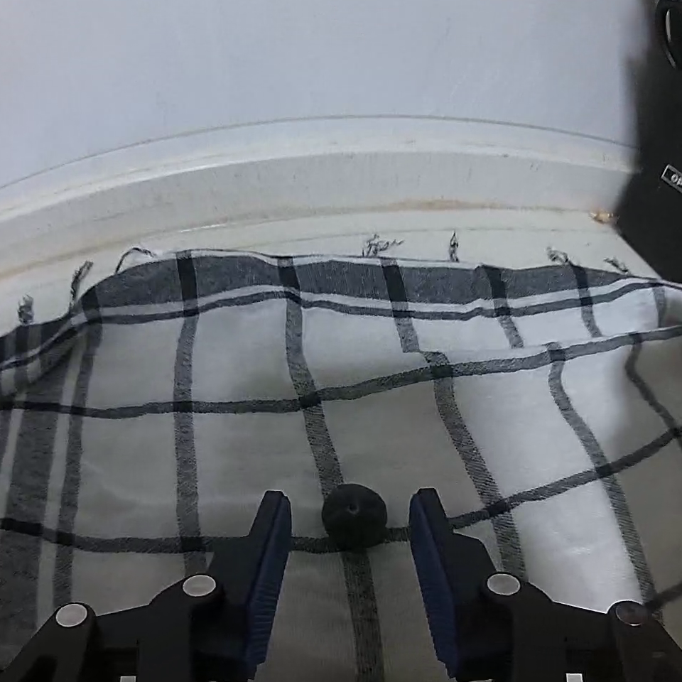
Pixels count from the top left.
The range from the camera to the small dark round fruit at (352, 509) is 5.4 inches.
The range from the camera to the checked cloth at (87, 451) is 6.2 inches.
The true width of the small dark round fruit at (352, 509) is 0.8 inches.
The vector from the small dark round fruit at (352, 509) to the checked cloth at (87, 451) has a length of 4.4 inches.
